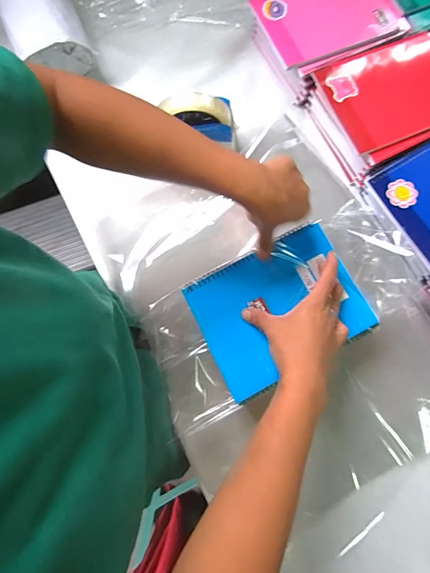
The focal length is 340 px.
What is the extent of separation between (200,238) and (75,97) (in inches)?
10.57

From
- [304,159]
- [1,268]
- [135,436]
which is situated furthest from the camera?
[304,159]

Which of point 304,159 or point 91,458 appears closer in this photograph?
point 91,458

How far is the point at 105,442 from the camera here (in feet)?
0.828

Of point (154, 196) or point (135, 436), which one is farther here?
point (154, 196)

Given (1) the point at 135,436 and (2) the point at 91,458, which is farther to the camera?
(1) the point at 135,436

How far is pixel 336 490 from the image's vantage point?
455 mm

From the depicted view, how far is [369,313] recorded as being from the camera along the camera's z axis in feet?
1.358

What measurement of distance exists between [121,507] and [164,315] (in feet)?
0.836

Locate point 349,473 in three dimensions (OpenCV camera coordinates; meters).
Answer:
(0.175, 0.230, 0.463)

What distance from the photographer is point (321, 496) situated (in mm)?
456

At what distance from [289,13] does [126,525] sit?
64.5 cm

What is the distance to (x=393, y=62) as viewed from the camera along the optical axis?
17.62 inches

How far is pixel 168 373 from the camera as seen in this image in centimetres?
47.4

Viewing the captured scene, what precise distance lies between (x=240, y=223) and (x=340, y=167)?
0.602 ft

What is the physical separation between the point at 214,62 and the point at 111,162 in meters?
0.353

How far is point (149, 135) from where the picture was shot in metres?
0.282

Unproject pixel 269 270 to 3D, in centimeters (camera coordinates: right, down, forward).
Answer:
(7.1, -2.7, 42.7)

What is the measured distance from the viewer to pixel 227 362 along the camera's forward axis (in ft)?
1.371

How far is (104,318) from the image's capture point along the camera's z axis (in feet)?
0.991

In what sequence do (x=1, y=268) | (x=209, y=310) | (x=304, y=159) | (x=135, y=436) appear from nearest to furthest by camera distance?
(x=1, y=268), (x=135, y=436), (x=209, y=310), (x=304, y=159)

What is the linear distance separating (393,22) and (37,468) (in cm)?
68.7

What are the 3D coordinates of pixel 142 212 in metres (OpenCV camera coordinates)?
(-0.107, -0.118, 0.501)
